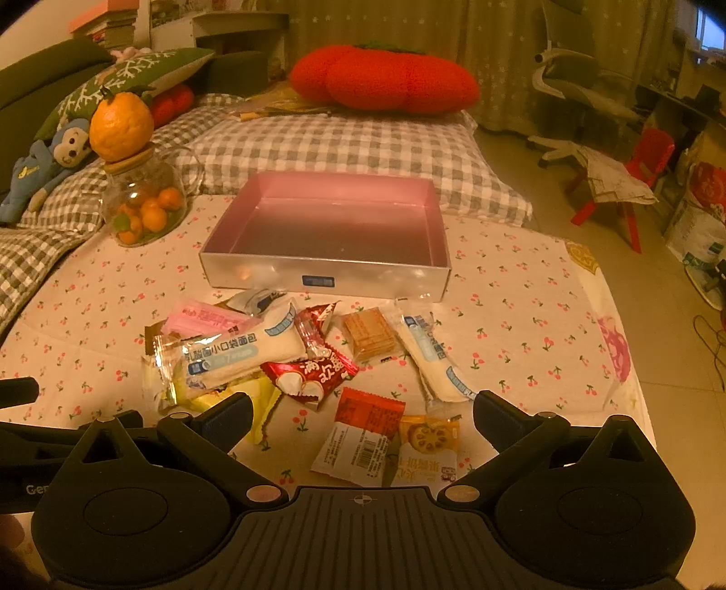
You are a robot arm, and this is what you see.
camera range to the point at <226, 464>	6.5 centimetres
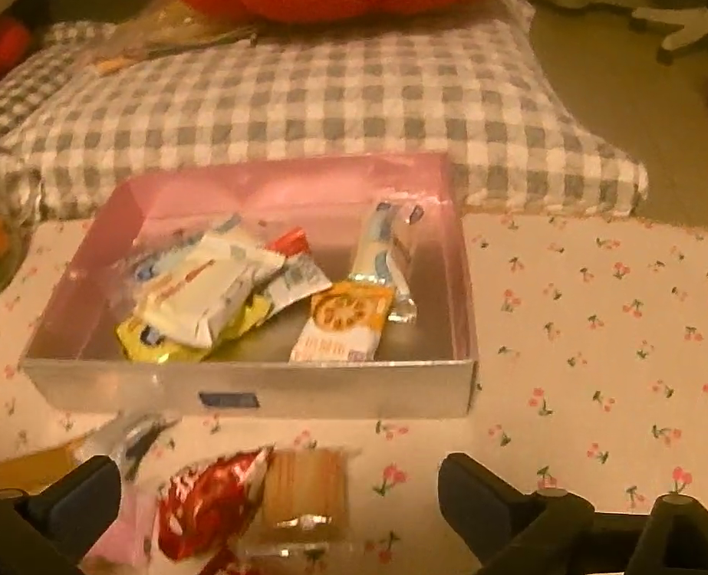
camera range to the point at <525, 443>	27.6 centimetres
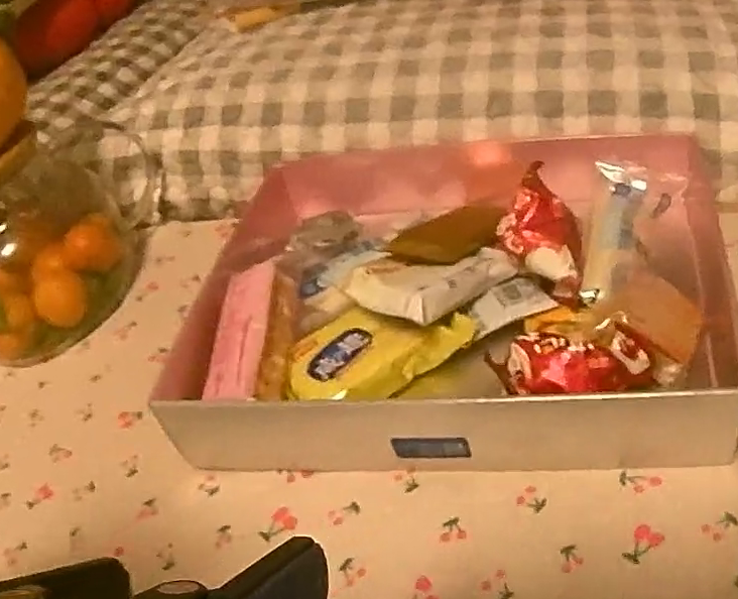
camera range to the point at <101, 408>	41.2 centimetres
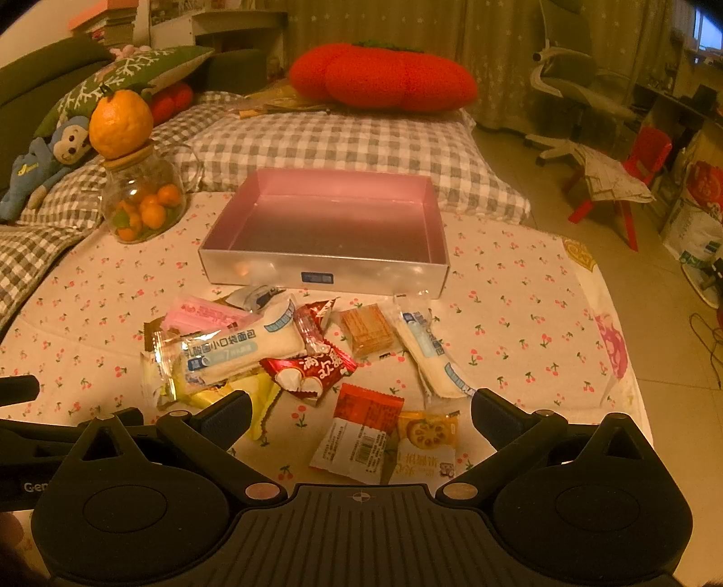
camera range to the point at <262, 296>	31.8 centimetres
